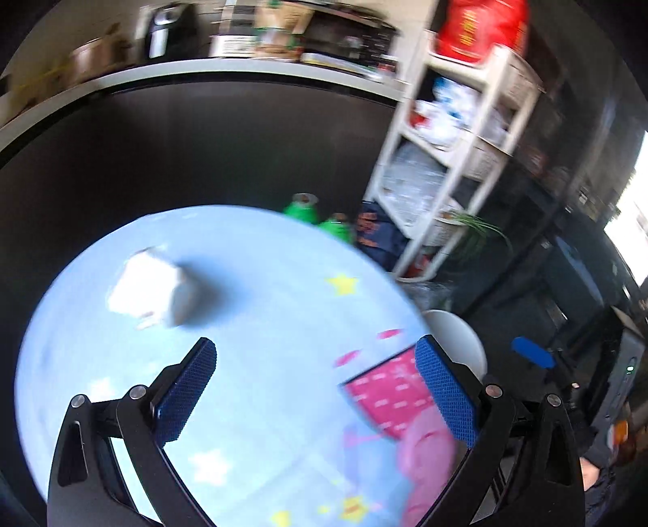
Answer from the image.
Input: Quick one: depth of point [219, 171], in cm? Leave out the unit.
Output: 87.4
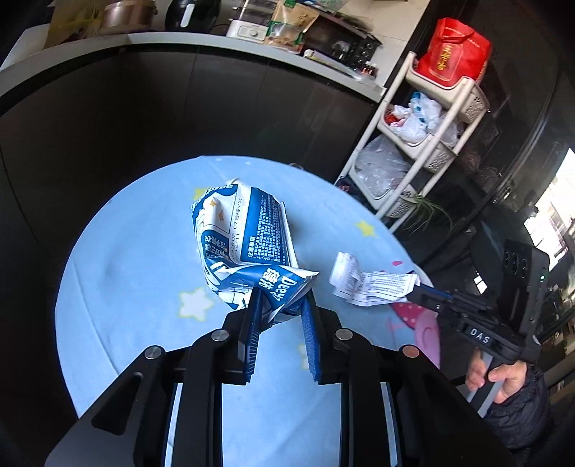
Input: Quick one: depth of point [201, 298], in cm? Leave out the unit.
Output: 20.9
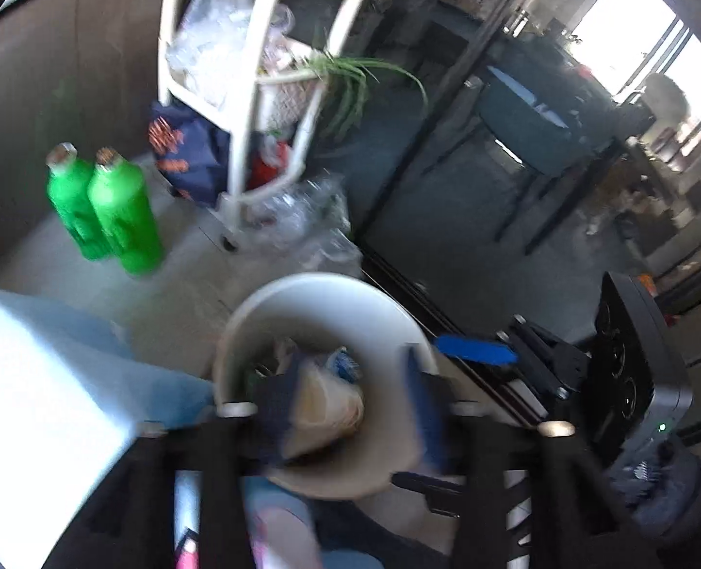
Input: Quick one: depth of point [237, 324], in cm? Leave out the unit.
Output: 22.2
